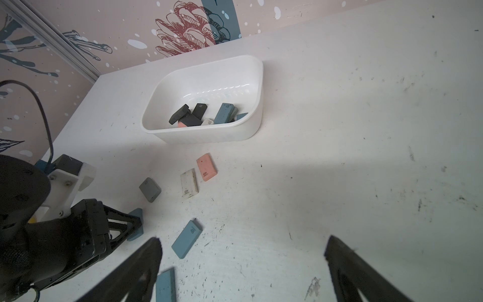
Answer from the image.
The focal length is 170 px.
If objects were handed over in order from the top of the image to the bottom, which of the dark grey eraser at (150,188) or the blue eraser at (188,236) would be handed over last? The blue eraser
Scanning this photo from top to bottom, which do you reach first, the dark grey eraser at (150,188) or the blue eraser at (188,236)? The dark grey eraser
